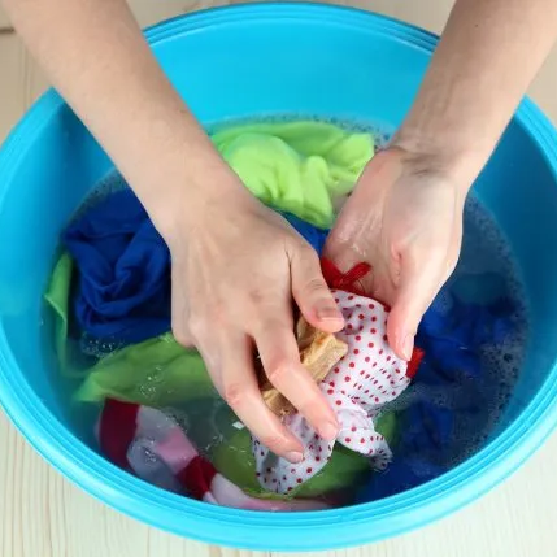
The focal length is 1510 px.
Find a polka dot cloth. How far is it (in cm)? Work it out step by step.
Location: (346, 399)
Edge pixels: (286, 492), (387, 310)
Size in pixels = sqrt((387 - 286)^2 + (492 - 310)^2) = 208 px
Actual size: about 16.0 cm
Depth = focal length * actual size / size in pixels = 1510 * 16.0 / 208 = 116.2 cm
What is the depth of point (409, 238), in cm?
110.9
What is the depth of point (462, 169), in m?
1.133
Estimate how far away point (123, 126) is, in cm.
115.1
